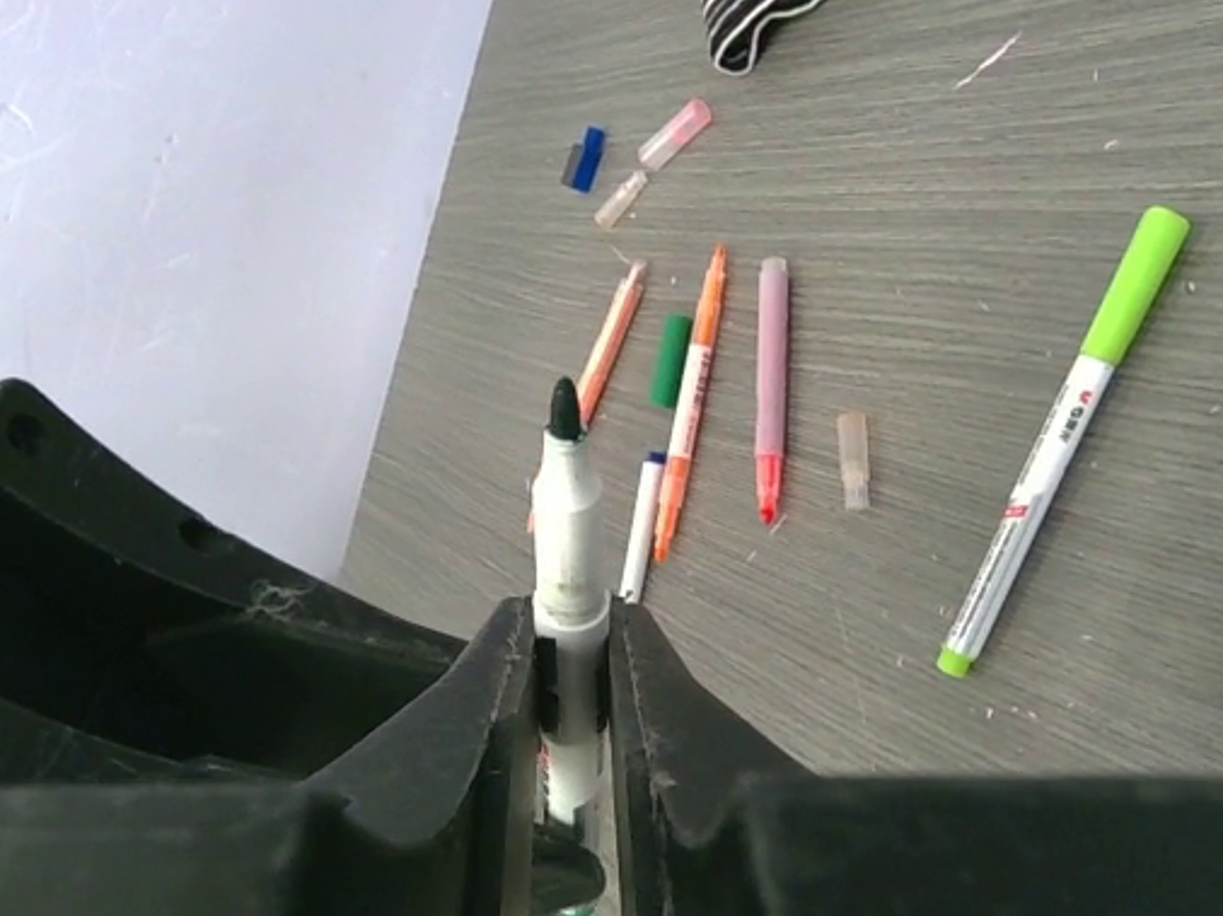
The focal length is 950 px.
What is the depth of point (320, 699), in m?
0.174
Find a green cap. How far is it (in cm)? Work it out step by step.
Location: (1161, 235)
Edges: (1098, 358), (1172, 211)
Size in pixels = sqrt((1172 - 1098)^2 + (358 - 211)^2) = 165 px
Physical size: about 4.1 cm
Distance from the camera = focal length * physical size / size in pixels = 950 * 4.1 / 165 = 23.6 cm
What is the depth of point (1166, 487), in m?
0.250
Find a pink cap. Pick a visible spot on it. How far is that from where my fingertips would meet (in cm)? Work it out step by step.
Where the fingertips would meet: pixel (567, 615), depth: about 14.9 cm
Pink cap: pixel (694, 117), depth: about 43.1 cm
Ahead = object depth - fingertip depth = 43.1 - 14.9 = 28.2 cm
Right of the fingertips: about 5.4 cm
Down from the fingertips: about -19.3 cm
Straight-line distance = sqrt(ahead^2 + right^2 + down^2) = sqrt(28.2^2 + 5.4^2 + (-19.3)^2) = 34.6 cm
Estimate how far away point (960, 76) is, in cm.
32.5
